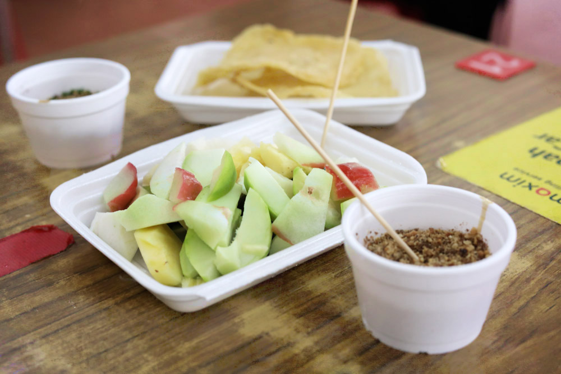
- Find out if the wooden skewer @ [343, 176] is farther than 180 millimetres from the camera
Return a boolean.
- True
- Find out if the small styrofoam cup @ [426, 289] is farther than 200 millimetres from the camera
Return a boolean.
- True
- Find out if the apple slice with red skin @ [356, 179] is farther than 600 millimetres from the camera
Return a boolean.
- False
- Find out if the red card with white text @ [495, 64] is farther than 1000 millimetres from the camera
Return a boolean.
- False
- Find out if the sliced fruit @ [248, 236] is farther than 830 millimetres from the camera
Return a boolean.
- False
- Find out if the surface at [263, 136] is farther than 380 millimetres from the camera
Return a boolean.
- True
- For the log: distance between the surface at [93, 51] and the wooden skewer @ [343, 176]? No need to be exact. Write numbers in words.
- Four hundred twenty millimetres
